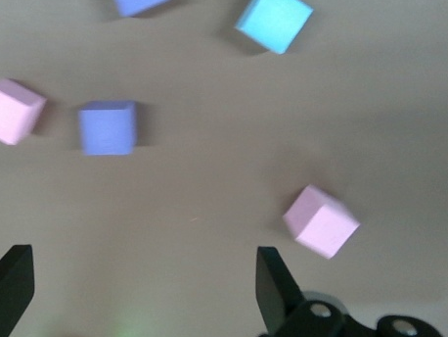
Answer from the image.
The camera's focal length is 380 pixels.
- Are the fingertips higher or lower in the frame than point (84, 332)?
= higher
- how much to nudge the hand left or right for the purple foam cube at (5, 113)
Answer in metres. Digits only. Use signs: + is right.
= -0.199
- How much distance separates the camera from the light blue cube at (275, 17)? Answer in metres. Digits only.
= 0.441
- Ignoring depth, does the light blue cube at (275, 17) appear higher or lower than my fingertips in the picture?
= higher
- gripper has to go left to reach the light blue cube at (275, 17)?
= no
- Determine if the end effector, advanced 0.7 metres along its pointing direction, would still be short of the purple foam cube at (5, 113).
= no
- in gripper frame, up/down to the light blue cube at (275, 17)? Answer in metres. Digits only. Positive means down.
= -0.163
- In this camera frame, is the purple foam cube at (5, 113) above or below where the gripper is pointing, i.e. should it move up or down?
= up
